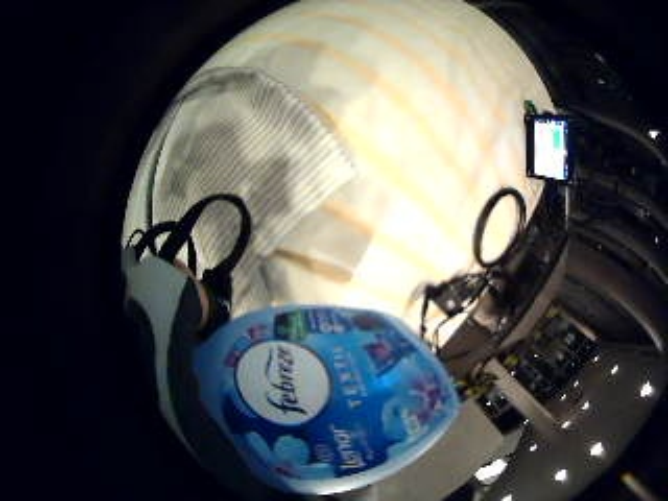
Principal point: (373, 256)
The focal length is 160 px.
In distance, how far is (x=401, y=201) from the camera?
0.17 meters

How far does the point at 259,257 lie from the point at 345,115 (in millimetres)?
156

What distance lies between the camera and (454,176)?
0.566 ft

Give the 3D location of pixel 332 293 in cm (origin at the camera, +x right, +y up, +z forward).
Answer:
(-5.1, -4.7, 19.4)

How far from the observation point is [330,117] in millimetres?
111

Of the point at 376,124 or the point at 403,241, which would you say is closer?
the point at 376,124

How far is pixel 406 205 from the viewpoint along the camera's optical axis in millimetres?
171

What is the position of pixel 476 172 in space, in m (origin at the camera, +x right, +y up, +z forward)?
(0.145, 0.118, 0.179)

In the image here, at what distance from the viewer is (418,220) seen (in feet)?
0.60

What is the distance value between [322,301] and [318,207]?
0.389ft

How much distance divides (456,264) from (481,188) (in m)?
0.12

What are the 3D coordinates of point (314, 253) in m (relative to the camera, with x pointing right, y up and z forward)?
(-0.064, 0.003, 0.165)

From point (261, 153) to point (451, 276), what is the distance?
29.2cm

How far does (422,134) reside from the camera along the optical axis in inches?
5.49

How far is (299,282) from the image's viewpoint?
0.18 meters

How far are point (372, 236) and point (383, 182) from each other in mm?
60

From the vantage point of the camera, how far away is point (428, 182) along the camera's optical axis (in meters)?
0.17

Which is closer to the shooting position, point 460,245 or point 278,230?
point 278,230

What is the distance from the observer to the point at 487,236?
23.4cm

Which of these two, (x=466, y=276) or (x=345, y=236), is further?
(x=466, y=276)

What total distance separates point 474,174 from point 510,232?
166 millimetres
